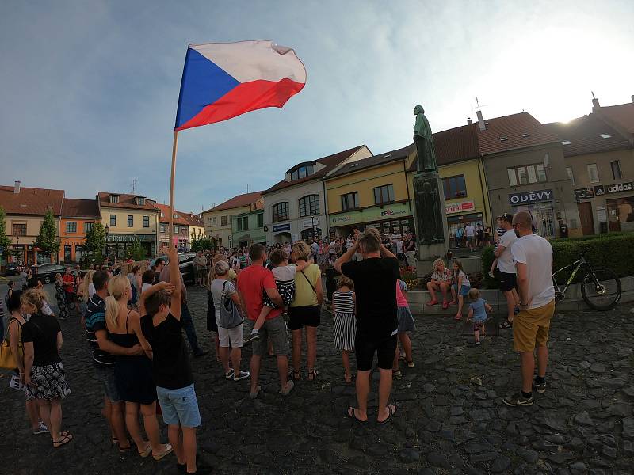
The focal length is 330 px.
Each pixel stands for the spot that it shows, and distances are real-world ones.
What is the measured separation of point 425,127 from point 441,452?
33.1 feet

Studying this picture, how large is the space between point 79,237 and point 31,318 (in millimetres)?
56315

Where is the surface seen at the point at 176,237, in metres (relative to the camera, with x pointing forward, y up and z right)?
(65.75, -0.08, -28.21)

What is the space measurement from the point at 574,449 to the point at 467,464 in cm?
96

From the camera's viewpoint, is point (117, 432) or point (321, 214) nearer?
point (117, 432)

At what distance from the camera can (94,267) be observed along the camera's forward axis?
651 inches

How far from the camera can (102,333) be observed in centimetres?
327

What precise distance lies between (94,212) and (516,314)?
60.8m

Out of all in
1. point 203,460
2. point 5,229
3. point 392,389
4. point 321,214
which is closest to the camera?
point 203,460

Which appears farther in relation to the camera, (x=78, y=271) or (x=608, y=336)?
(x=78, y=271)

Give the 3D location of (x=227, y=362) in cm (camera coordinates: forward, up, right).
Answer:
(525, -200, -143)

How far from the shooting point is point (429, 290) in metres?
7.78

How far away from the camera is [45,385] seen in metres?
3.66

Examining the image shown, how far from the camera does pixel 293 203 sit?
37156 mm

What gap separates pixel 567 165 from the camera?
3030 centimetres

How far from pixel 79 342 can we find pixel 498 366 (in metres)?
9.32

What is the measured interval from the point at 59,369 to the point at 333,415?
3.20 meters

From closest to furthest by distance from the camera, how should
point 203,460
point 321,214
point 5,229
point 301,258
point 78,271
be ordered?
point 203,460 → point 301,258 → point 78,271 → point 321,214 → point 5,229

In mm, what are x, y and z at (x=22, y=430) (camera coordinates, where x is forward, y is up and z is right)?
(4207, -2476, -3778)

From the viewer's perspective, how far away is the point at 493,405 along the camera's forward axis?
3611 millimetres

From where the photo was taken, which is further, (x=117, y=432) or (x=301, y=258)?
(x=301, y=258)

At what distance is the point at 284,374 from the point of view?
434 centimetres

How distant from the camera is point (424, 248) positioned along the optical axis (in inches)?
401
